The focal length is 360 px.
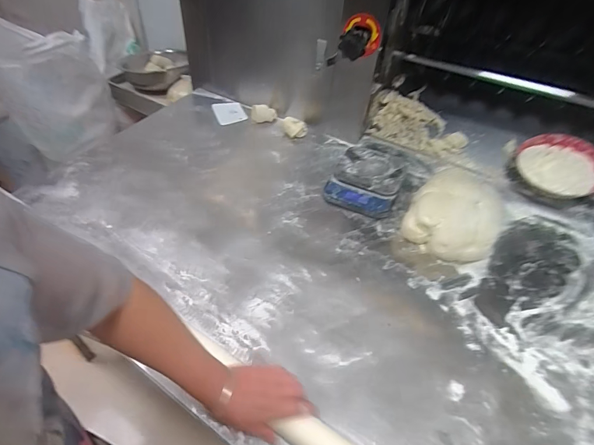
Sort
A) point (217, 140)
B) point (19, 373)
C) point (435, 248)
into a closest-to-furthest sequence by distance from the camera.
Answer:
point (19, 373) → point (435, 248) → point (217, 140)

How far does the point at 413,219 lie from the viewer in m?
0.75

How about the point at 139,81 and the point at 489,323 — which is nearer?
the point at 489,323

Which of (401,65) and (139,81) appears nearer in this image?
(401,65)

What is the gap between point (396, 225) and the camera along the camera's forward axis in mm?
812

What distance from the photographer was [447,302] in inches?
27.05

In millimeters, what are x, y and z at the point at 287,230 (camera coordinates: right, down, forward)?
(-23, 17, 781)

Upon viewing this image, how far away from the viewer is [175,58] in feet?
5.65

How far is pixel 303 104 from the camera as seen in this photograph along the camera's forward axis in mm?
1055

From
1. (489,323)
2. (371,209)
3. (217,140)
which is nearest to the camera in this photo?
(489,323)

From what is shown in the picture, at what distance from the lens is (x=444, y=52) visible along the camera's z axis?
3.135 ft

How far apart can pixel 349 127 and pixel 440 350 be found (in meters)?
0.70

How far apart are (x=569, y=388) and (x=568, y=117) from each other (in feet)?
2.16

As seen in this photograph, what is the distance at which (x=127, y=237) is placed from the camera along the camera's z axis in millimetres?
718

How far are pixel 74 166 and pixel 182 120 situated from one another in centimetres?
32.8

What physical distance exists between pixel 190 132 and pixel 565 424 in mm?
974

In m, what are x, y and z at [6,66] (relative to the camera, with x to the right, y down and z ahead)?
(-1.089, -0.588, 1.233)

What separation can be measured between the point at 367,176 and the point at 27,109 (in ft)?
4.38

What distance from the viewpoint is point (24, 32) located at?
4.328ft

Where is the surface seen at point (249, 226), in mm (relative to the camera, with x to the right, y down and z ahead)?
(-106, 8, 782)

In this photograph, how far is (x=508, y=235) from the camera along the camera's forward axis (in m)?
0.81

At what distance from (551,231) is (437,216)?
284 millimetres
